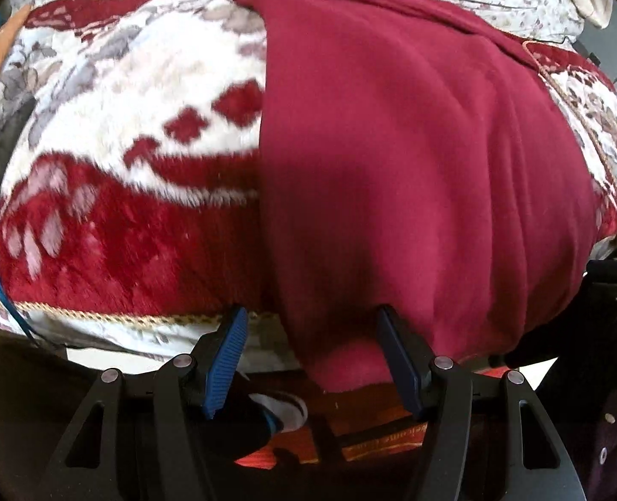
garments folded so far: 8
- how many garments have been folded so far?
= 8 garments
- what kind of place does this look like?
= It looks like a bedroom, with a bed covered by a fluffy patterned blanket.
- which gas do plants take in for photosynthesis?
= carbon dioxide
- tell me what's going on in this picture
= Two black gripper fingers with blue inner pads are in front of a bed, where a plain dark red fabric hangs over a fluffy red and white blanket.
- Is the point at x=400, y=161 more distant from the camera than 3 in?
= Yes.
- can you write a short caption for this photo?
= A gripper reaches toward a plain dark red cloth draped over the edge of a bed.
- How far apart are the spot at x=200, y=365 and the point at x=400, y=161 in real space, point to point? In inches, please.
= 4.6
